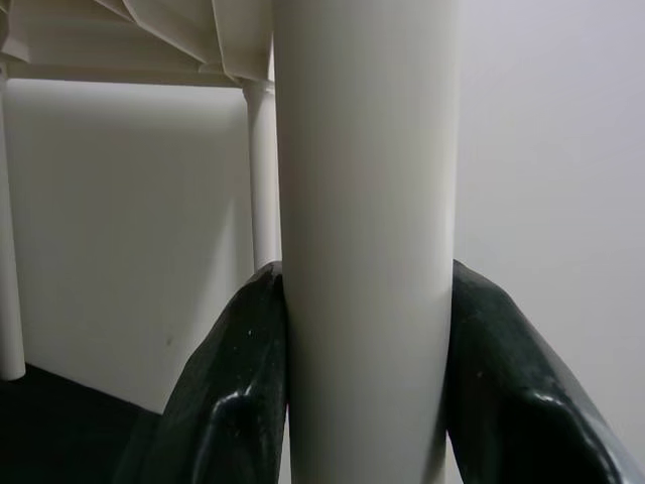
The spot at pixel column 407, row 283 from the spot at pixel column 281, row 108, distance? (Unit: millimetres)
Roughly 38 millimetres.
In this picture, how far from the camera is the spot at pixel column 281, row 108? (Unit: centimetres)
Estimated at 7.3 centimetres.
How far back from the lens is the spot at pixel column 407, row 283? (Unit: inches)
About 2.7 inches.
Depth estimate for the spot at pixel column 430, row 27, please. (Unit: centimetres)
Approximately 6.3 centimetres.
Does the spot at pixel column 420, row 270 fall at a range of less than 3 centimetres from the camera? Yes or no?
No
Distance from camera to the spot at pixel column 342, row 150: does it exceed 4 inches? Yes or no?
No
